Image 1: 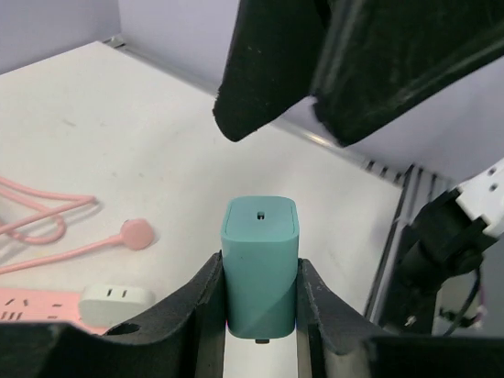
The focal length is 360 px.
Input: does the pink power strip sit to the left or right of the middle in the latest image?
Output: Left.
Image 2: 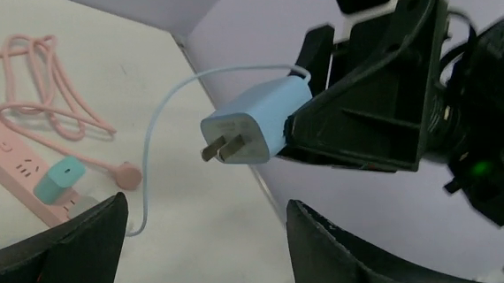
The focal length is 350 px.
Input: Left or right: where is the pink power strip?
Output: Left.
